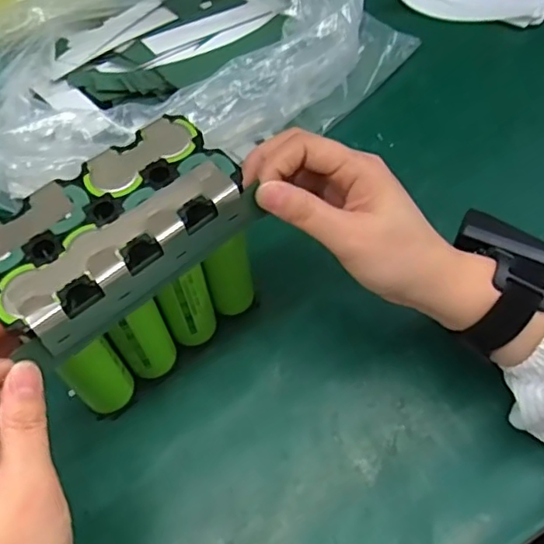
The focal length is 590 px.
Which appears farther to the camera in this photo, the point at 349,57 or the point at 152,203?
the point at 349,57

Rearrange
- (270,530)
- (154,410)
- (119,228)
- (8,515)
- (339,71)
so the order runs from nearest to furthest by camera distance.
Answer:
(8,515) → (119,228) → (270,530) → (154,410) → (339,71)

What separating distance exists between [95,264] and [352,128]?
0.951ft

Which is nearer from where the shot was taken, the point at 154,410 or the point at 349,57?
the point at 154,410

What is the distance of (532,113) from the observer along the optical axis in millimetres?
489

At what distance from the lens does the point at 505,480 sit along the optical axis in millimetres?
356

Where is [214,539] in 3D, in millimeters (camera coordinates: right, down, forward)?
(-33, 156, 350)

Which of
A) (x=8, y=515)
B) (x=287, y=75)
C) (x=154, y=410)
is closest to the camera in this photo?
(x=8, y=515)

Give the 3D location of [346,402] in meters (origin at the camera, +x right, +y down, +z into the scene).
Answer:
(0.049, 0.085, 0.387)

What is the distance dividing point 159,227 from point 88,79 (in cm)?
24.6

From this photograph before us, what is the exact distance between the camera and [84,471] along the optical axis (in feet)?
1.232

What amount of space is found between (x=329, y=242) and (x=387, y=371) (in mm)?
124

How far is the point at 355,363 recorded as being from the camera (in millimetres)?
404

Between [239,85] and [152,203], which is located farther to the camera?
[239,85]

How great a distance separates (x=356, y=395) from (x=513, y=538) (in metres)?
0.120

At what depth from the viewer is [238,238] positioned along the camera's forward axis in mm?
345

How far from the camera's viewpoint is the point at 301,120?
1.641 ft

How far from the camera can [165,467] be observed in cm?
37.6

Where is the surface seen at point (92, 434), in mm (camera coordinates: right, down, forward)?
(-116, 105, 385)

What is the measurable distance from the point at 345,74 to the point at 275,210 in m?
0.240

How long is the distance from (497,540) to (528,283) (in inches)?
5.89

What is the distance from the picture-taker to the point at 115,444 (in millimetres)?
384

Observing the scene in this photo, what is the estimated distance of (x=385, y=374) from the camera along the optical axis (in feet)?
1.300
